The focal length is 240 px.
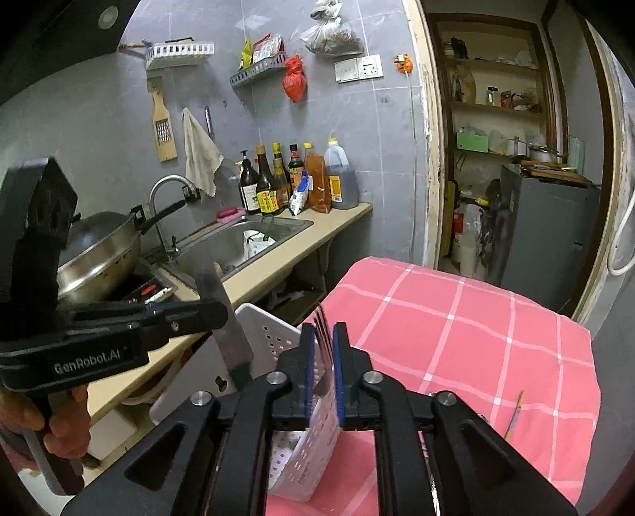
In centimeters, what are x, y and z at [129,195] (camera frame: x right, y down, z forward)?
(-64.6, -24.7, 62.4)

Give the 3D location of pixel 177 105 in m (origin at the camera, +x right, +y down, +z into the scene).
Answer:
(-0.528, -0.607, 0.650)

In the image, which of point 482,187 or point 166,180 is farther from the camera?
point 482,187

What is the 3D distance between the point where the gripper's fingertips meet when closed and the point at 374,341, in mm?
223

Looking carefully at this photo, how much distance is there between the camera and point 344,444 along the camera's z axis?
0.216 meters

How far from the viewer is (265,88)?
84.8 cm

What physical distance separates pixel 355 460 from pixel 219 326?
0.662 feet

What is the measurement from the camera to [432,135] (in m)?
0.626

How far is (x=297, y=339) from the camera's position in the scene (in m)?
0.180

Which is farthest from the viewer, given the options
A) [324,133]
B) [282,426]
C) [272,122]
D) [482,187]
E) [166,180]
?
[482,187]

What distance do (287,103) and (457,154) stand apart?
1.486m

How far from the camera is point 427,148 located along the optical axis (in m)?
0.652

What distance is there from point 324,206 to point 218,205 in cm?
45.8

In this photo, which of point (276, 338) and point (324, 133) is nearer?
point (276, 338)

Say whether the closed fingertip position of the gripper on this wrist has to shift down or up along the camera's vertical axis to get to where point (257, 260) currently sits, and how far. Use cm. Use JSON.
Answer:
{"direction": "up", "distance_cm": 5.4}

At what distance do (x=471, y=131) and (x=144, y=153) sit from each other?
2003 mm

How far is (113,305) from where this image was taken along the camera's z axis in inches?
4.90

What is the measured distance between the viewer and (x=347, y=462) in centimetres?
19.6

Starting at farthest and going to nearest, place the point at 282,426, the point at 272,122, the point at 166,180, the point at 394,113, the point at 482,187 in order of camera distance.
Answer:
1. the point at 482,187
2. the point at 272,122
3. the point at 394,113
4. the point at 166,180
5. the point at 282,426

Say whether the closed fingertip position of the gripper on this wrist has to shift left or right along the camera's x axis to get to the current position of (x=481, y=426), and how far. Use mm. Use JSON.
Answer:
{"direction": "right", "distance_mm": 45}

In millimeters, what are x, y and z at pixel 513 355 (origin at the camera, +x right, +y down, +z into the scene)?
(280, 127, 250)

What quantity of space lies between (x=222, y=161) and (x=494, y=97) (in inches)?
76.58

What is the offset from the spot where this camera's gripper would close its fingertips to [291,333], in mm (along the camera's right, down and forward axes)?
(-22, 13, 50)

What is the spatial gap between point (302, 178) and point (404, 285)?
2.122 ft

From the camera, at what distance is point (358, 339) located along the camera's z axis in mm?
335

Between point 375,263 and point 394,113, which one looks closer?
point 375,263

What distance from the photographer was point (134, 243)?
1.428 ft
